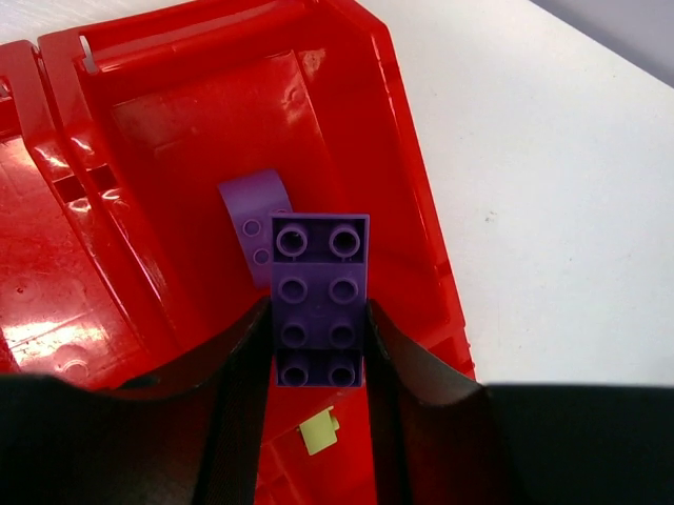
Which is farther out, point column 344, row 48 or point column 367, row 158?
point column 367, row 158
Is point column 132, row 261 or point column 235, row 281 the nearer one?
point column 132, row 261
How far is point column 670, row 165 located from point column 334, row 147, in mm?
335
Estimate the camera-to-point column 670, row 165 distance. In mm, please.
367
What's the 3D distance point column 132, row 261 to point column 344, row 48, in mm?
118
